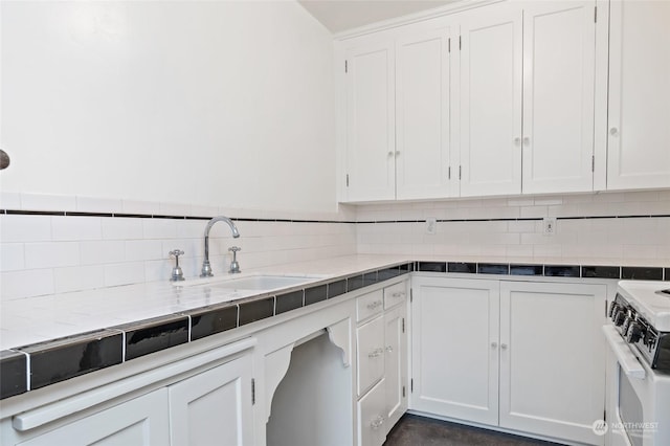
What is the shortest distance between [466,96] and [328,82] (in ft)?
3.04

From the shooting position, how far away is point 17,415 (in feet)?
2.04

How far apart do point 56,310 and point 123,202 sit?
52cm

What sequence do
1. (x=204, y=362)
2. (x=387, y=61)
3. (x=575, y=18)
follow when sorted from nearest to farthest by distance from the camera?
1. (x=204, y=362)
2. (x=575, y=18)
3. (x=387, y=61)

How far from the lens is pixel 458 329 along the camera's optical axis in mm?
2291

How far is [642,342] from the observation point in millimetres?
1076

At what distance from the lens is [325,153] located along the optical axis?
275 centimetres

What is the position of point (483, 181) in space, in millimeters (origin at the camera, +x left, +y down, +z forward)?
(-909, -254, 2484)

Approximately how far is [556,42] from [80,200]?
2476 mm

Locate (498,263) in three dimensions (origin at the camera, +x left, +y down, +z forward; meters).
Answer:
(-0.87, 0.21, 2.15)

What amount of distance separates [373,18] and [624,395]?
243cm

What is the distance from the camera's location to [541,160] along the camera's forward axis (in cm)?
235

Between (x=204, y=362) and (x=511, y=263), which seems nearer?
(x=204, y=362)

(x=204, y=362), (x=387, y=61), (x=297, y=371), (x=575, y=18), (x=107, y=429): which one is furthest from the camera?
(x=387, y=61)

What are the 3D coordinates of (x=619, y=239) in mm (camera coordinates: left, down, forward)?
(-1715, 98, 2443)

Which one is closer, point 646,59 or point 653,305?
point 653,305

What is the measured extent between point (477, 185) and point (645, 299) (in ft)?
4.58

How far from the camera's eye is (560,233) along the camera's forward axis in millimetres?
2564

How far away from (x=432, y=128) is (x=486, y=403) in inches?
65.5

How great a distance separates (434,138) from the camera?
261 cm

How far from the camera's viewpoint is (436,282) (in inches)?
92.7

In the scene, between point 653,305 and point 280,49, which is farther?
point 280,49

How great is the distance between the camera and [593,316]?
6.56 feet
